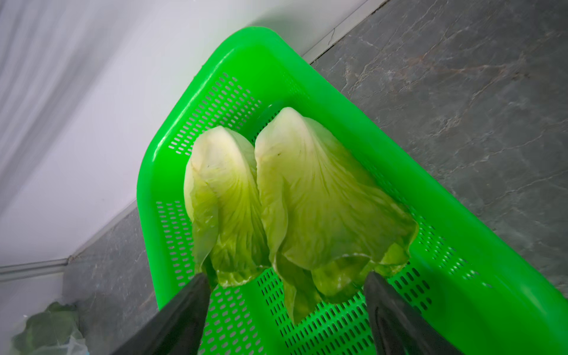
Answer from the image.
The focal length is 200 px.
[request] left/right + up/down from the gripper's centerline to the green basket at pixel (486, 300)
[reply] Right 0.129 meters, down 0.038 meters.
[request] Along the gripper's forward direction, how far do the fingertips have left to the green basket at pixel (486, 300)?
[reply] ~0.019 meters.
